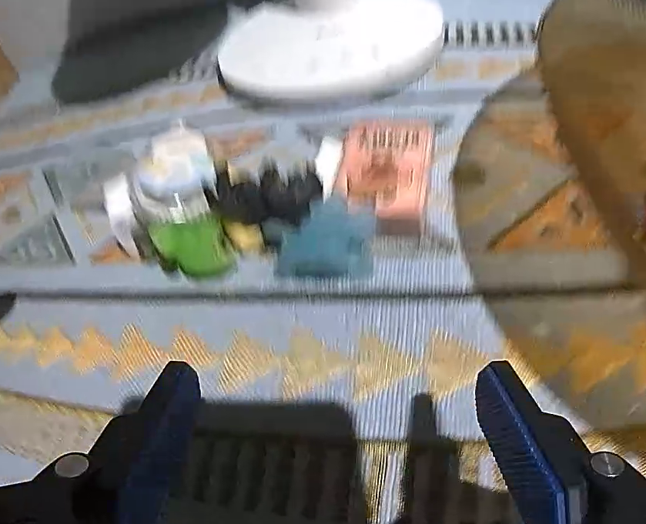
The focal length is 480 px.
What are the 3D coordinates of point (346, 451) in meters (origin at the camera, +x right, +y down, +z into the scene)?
(0.008, 0.066, 0.155)

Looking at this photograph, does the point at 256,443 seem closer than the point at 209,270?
Yes

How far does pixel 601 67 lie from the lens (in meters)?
0.19

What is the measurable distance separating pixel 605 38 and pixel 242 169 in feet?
0.68

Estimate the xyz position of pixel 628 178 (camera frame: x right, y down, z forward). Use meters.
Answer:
(0.145, -0.038, 0.189)

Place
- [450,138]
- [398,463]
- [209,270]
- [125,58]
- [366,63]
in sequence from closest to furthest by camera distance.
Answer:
[398,463] → [209,270] → [450,138] → [366,63] → [125,58]

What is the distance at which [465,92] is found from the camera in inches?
9.87

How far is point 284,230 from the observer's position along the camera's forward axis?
195 mm

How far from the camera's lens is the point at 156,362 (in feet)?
0.63

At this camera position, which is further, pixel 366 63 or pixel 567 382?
pixel 366 63

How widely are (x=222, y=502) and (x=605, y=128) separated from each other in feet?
0.77

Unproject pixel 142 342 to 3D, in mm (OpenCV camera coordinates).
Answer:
(-81, 36, 199)

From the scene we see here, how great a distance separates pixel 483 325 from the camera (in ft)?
0.56

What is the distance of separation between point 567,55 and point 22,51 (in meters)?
0.55

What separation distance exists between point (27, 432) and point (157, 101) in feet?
0.79

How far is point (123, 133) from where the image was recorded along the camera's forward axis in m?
0.30

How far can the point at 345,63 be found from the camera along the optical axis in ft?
0.86

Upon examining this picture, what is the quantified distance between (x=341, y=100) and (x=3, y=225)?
0.25 meters

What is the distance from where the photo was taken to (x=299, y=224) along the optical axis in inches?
7.53

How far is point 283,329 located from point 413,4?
9.54 inches

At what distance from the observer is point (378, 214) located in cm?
18.8

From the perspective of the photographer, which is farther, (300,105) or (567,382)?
(300,105)

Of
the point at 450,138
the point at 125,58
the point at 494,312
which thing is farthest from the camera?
the point at 125,58
